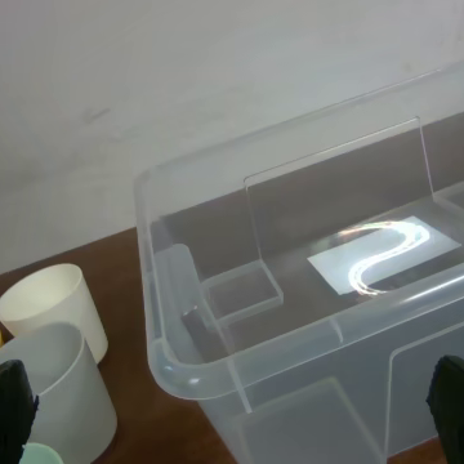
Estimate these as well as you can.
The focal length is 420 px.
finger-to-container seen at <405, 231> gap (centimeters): 37.1
